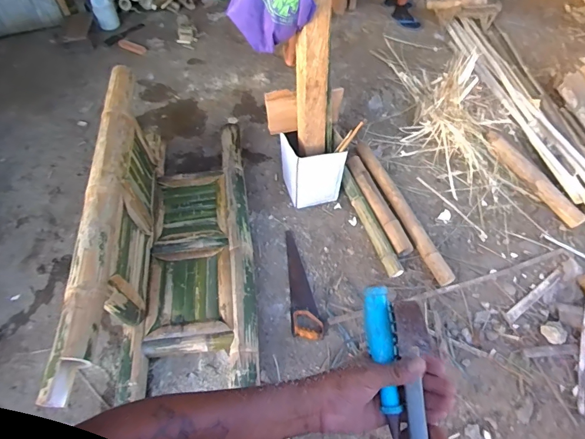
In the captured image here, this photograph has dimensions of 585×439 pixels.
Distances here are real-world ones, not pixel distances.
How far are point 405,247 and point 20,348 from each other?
66.96 inches

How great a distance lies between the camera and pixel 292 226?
6.022 ft

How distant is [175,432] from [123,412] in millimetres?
58

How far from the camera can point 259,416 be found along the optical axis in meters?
0.386

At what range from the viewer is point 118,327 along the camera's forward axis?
159.8 centimetres

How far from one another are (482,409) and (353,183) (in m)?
1.102

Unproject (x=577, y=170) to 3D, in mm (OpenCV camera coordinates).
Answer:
(1484, -253, 1953)

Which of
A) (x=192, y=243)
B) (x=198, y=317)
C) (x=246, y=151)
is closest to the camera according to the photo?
(x=198, y=317)

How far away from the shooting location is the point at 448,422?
139.2cm

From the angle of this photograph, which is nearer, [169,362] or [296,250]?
[169,362]

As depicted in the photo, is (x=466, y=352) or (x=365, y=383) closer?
(x=365, y=383)

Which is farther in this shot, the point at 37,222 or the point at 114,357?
the point at 37,222

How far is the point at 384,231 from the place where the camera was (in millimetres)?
1768

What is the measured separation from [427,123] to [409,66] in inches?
19.44

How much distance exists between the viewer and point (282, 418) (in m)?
0.387

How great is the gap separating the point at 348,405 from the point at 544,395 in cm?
145.9

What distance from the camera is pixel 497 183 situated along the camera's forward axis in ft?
6.752

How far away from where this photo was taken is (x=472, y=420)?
137.7 cm

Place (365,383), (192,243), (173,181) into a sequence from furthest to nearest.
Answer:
(173,181), (192,243), (365,383)

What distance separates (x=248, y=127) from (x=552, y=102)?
1.906m

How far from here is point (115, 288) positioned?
4.166ft

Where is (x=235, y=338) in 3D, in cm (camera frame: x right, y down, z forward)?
(-22.5, 46.6, 146.8)

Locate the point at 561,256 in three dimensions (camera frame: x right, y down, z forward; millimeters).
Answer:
(1284, 179, 1794)
